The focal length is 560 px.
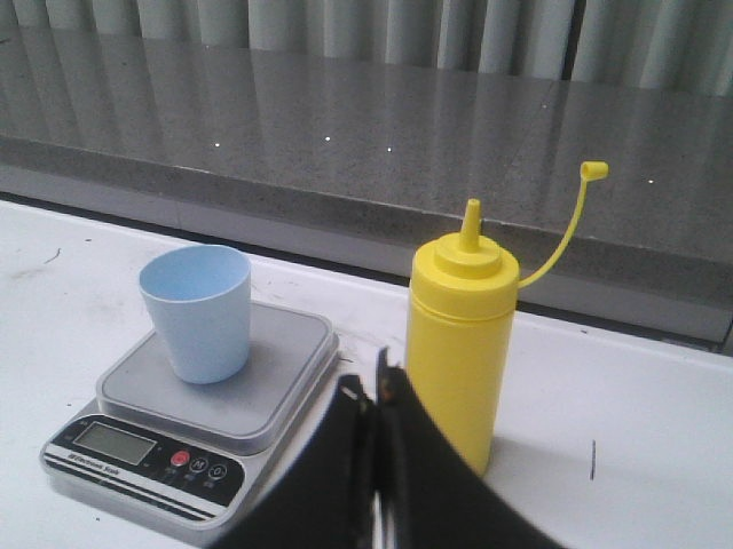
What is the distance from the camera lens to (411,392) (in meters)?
0.102

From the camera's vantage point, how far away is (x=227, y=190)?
24.47 inches

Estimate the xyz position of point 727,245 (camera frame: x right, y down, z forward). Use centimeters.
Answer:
(31.5, -1.4, 49.2)

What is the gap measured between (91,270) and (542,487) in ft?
1.651

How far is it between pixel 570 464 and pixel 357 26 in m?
0.982

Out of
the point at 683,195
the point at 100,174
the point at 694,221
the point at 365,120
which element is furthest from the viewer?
the point at 365,120

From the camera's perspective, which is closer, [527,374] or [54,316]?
[527,374]

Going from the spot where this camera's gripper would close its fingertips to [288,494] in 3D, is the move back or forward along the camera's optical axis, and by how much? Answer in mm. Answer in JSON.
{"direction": "back", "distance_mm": 44}

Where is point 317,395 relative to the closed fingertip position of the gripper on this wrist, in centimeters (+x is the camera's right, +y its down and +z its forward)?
(-4.0, 7.7, 34.3)

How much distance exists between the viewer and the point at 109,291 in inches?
23.15

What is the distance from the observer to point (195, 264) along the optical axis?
0.418m

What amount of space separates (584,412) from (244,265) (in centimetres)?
28.7

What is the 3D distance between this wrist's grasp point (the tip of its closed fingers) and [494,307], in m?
0.193

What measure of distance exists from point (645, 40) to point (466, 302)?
0.886 metres

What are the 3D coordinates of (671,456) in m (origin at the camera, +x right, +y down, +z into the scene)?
(0.223, 0.141, 0.411)

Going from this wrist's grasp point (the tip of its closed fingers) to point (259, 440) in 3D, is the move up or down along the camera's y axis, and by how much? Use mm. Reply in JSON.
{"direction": "down", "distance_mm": 87}

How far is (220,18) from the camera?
4.066 feet

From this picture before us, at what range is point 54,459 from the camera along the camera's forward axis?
37.5 cm

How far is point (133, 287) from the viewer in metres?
0.593

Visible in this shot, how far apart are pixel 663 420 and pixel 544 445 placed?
103 millimetres

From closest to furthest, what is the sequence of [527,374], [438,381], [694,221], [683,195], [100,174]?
[438,381]
[527,374]
[694,221]
[683,195]
[100,174]

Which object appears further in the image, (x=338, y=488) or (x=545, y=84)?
(x=545, y=84)

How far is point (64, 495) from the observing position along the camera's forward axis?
1.230ft

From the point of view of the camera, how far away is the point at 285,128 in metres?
0.760

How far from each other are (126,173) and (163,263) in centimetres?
31.2

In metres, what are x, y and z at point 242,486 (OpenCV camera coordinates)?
(-0.076, 0.143, 0.359)

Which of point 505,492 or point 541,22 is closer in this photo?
point 505,492
